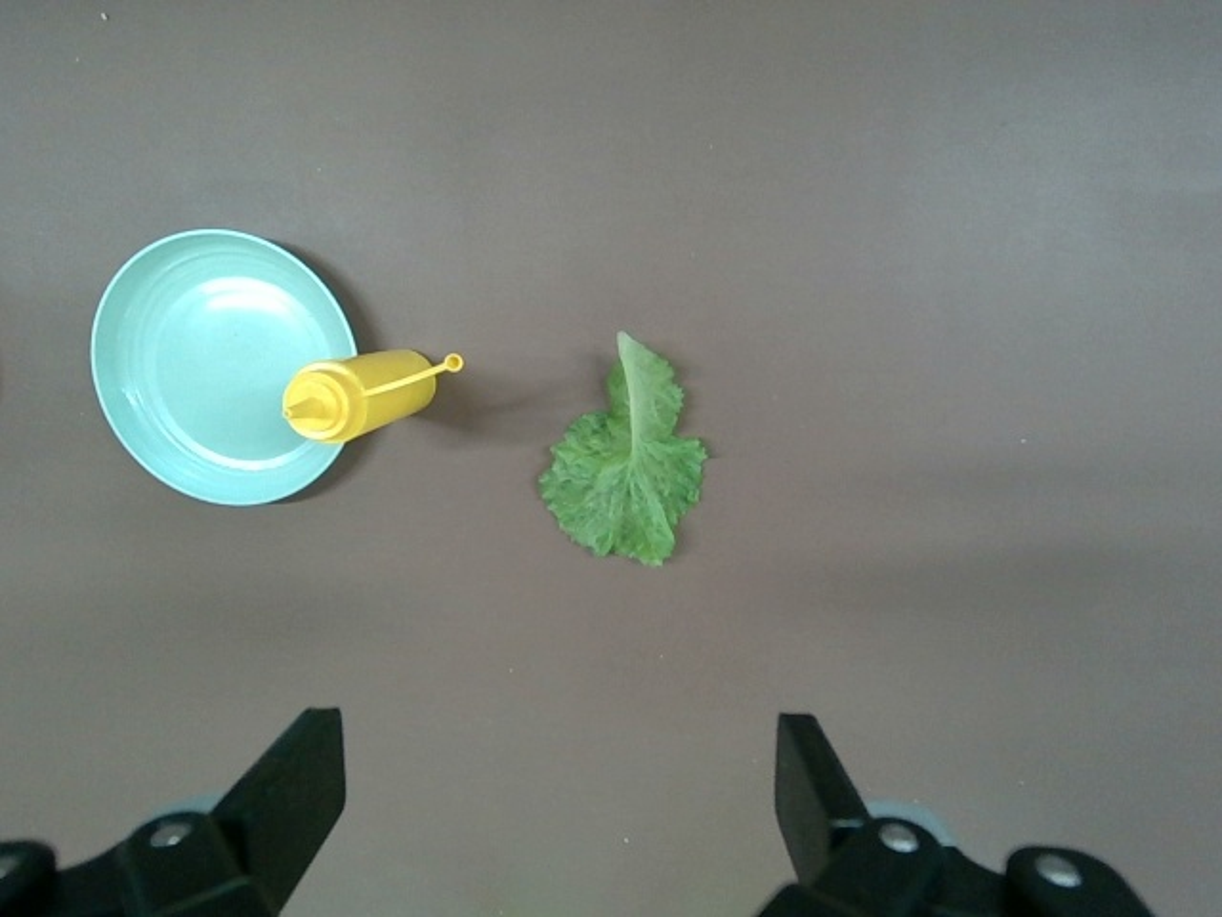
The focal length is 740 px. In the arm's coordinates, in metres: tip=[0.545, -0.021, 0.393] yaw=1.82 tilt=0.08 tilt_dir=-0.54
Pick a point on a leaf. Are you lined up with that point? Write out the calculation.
Leaf: pixel (621, 482)
Spot straight below the gripper: (625, 453)
Offset right in the image ≈ -0.002 m
Offset up in the image ≈ -0.021 m
Image right, in the arm's axes = (cos(yaw), sin(yaw)) = (cos(1.82), sin(1.82)) = (-0.247, 0.969)
Image up, in the arm's axes = (-sin(yaw), cos(yaw)) = (-0.969, -0.247)
Move = offset right × image right + offset up × image up = -0.002 × (-0.247, 0.969) + (-0.021) × (-0.969, -0.247) = (0.021, 0.003) m
New position = tip + move = (0.545, -0.021) + (0.021, 0.003) = (0.566, -0.018) m
Length of the move = √(0.021² + 0.003²) = 0.021 m
Lined up (within 0.02 m)? 0.021 ≥ 0.02, so no
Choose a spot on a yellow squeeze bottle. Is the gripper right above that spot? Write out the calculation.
Yellow squeeze bottle: pixel (337, 400)
Spot straight below the gripper: (625, 453)
Offset right in the image ≈ -0.152 m
Offset up in the image ≈ 0.053 m
Image right, in the arm's axes = (cos(yaw), sin(yaw)) = (cos(1.82), sin(1.82)) = (-0.247, 0.969)
Image up, in the arm's axes = (-sin(yaw), cos(yaw)) = (-0.969, -0.247)
Move = offset right × image right + offset up × image up = -0.152 × (-0.247, 0.969) + 0.053 × (-0.969, -0.247) = (-0.014, -0.160) m
New position = tip + move = (0.545, -0.021) + (-0.014, -0.160) = (0.531, -0.181) m
Length of the move = √((-0.014)² + (-0.160)²) = 0.161 m
Lined up (within 0.02 m)? 0.161 ≥ 0.02, so no
